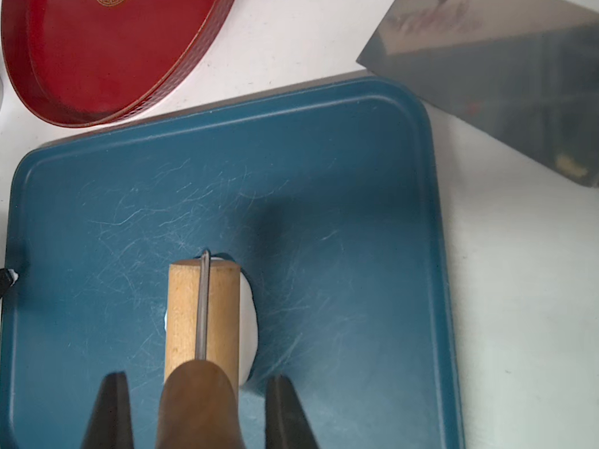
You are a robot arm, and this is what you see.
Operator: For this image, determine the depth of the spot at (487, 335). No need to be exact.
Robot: 0.22 metres.
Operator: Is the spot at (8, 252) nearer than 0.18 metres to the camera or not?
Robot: No.
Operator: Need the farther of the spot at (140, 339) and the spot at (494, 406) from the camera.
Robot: The spot at (140, 339).
